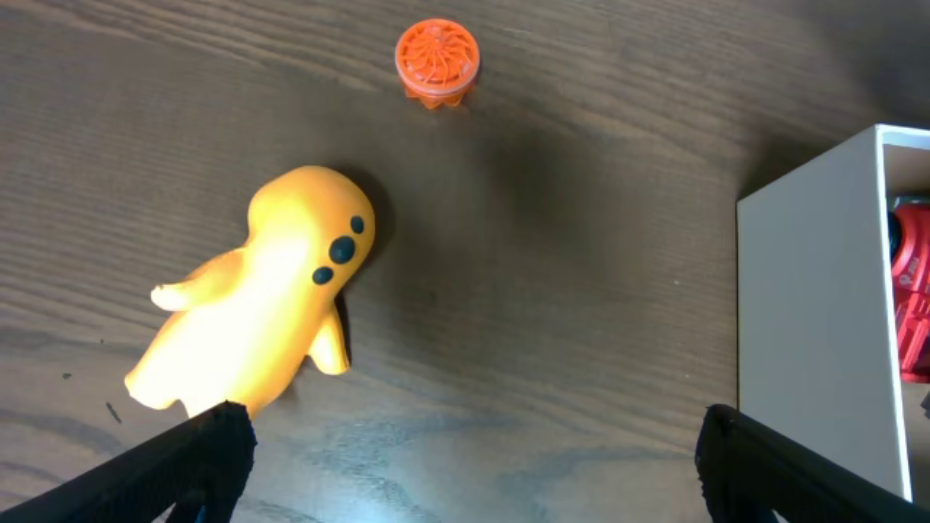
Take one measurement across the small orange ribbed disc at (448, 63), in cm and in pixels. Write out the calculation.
Actual size ≈ 5.0 cm
Edge pixels: (395, 63), (478, 63)
Apparent size = 478 − 395 = 83 px
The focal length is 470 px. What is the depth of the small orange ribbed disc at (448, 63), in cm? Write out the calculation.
Distance from the camera = focal length × actual size / apparent size = 470 × 5.0 / 83 = 28.3 cm
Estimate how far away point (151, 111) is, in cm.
29.3
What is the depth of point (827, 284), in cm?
21.4
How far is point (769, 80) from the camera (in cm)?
32.6
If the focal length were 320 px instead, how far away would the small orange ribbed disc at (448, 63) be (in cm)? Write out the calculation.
Distance from the camera = focal length × actual size / apparent size = 320 × 5.0 / 83 = 19.3 cm
